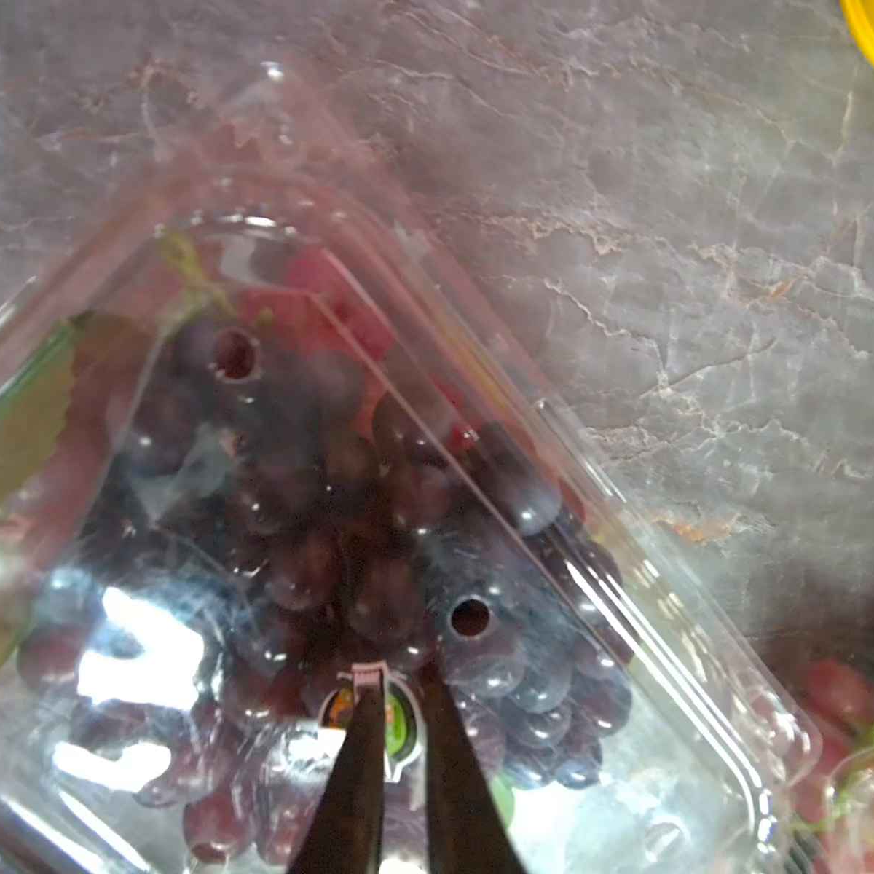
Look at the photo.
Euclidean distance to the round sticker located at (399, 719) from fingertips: 2 millimeters
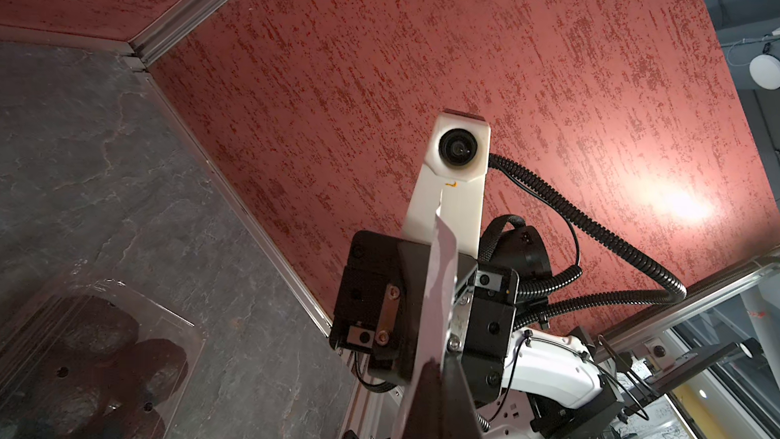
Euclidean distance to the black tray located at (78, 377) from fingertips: 368 millimeters
